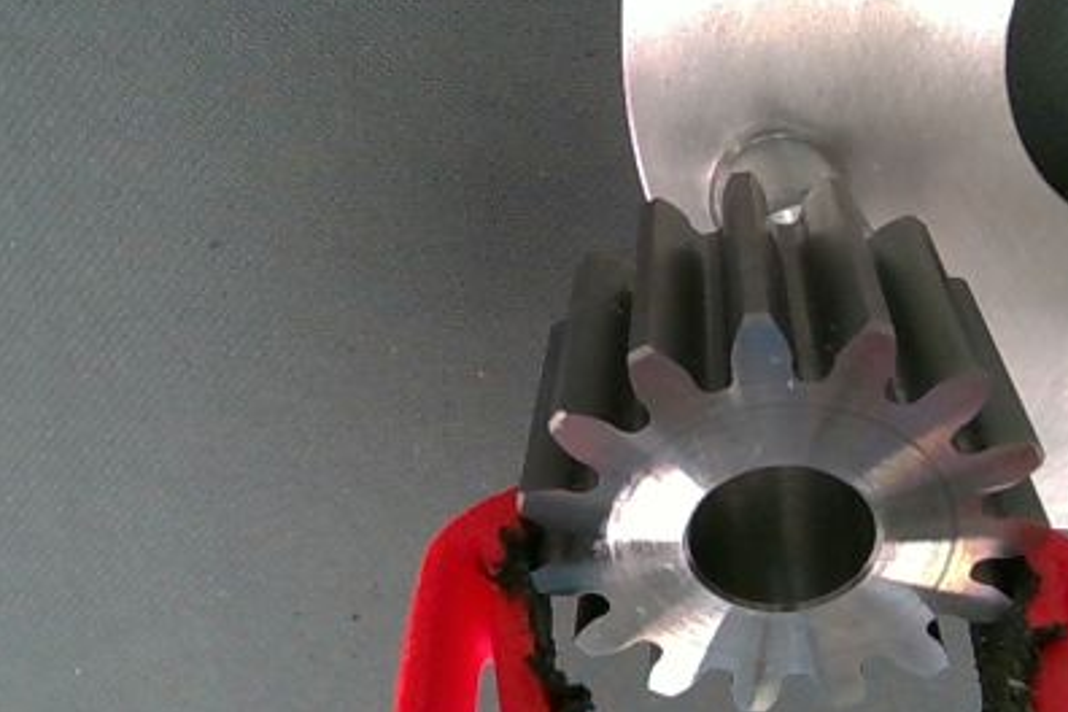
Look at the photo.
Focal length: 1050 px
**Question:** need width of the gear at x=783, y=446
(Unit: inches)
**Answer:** roughly 1.6 inches

